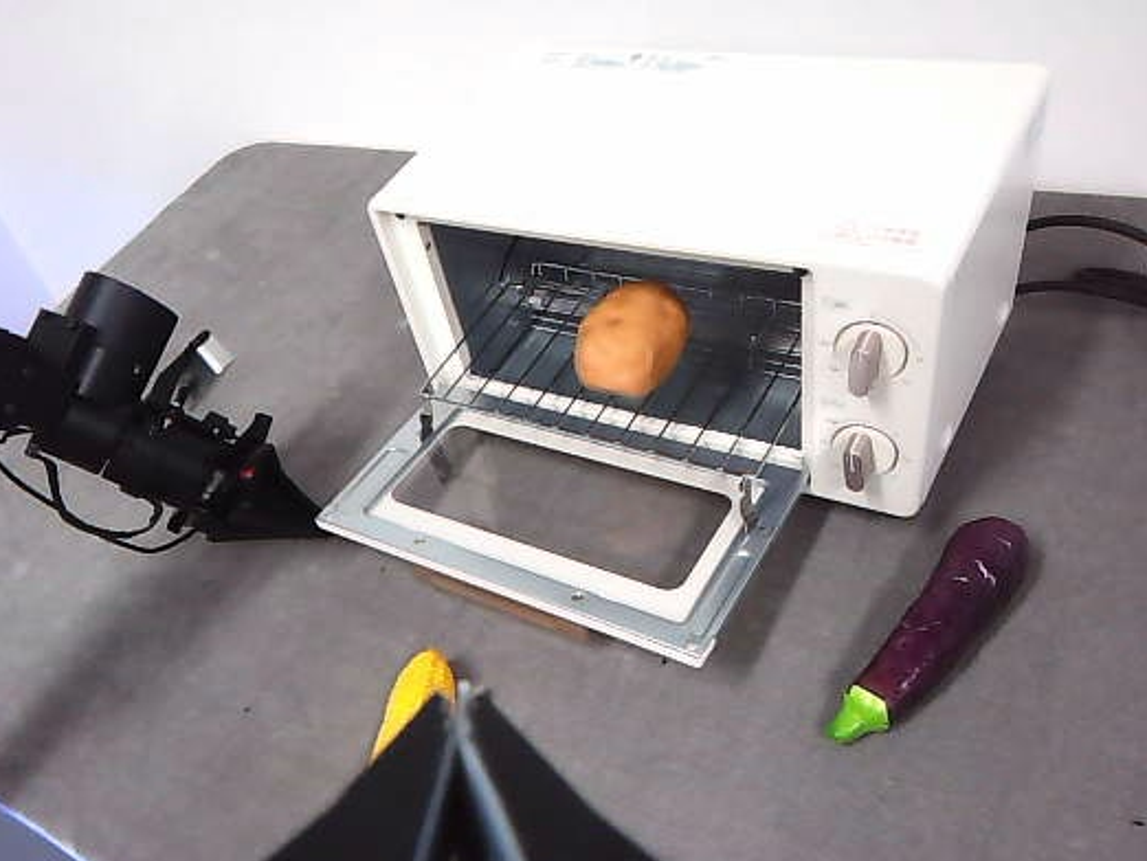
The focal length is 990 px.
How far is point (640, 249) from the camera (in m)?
0.552
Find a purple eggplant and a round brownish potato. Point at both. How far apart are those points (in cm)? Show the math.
Purple eggplant: pixel (978, 576), depth ≈ 55.0 cm
Round brownish potato: pixel (631, 339), depth ≈ 60.8 cm
Gap across the image ≈ 23.1 cm
Depth gap = 60.8 − 55.0 = 5.8 cm
Distance = √(gap across the image² + depth gap²) = √(23.1² + 5.8²) = 23.8 cm
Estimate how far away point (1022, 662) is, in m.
0.555
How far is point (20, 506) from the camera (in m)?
0.851
